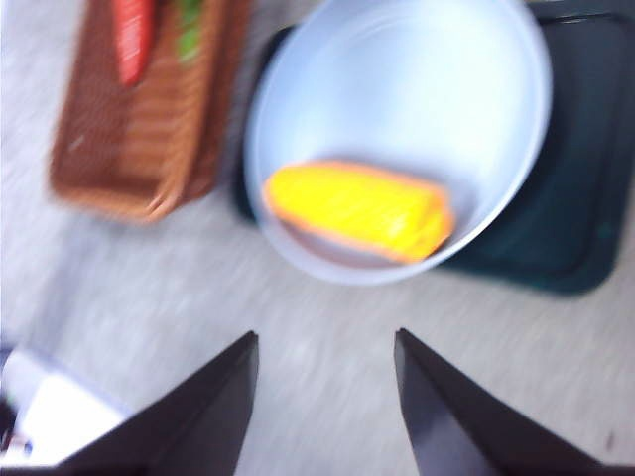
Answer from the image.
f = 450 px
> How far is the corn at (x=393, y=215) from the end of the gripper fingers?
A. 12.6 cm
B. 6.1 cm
A
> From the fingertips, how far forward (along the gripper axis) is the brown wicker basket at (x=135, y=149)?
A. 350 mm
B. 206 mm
A
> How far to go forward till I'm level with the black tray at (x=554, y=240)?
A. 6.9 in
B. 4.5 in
B
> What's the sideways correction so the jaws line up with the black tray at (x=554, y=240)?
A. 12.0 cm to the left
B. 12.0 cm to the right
B
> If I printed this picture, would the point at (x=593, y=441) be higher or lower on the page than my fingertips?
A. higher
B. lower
B
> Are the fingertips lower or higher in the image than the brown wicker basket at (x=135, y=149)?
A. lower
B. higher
A
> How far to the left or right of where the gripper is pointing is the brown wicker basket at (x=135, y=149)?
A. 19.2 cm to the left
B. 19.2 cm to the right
A
